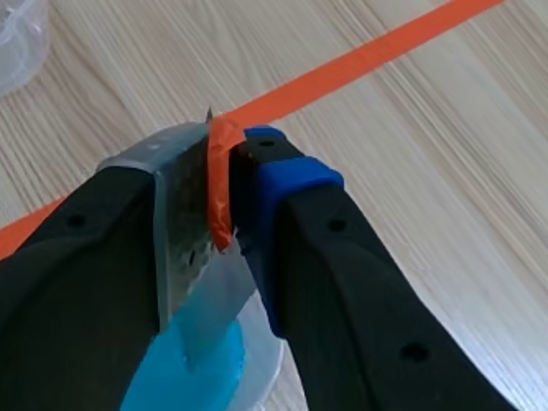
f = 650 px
Prompt: Find the depth of the surface at <27, 331>. [inches] Roughly is fine.
Response: The distance from the camera to the surface at <27, 331> is 3 inches.

Prompt: Need the closer of the surface at <270, 46> and the surface at <92, 378> to the camera.
Response: Out of the surface at <270, 46> and the surface at <92, 378>, closest to the camera is the surface at <92, 378>.

Prompt: The surface at <371, 63> and the surface at <23, 46>: which one is nearer to the camera?
Response: Of the surface at <371, 63> and the surface at <23, 46>, the lower depth value goes to the surface at <23, 46>.

Prompt: What's the as-the-crow-flies distance from the surface at <270, 46> to the surface at <23, 46>, in inches? Roughly is fine.
Response: The real-world distance between the surface at <270, 46> and the surface at <23, 46> is approximately 7 inches.

Prompt: Along the viewing direction, how far away is the surface at <269, 395>, in inches? Roughly is fine.
Response: Judging by eye, the surface at <269, 395> is 14 inches from the camera.

Prompt: Let me know the depth of the surface at <250, 122>. [inches] Roughly is fine.
Response: The surface at <250, 122> sits 16 inches from the camera.

Prompt: Report the point-to-point distance between the surface at <371, 63> and the surface at <92, 378>. [inches] Roughly is fine.
Response: The distance of the surface at <371, 63> from the surface at <92, 378> is about 15 inches.

Prompt: Find the distance between the surface at <27, 331> and the surface at <250, 122>. [inches] Roughly is fine.
Response: Between the surface at <27, 331> and the surface at <250, 122>, the distance is 14 inches.

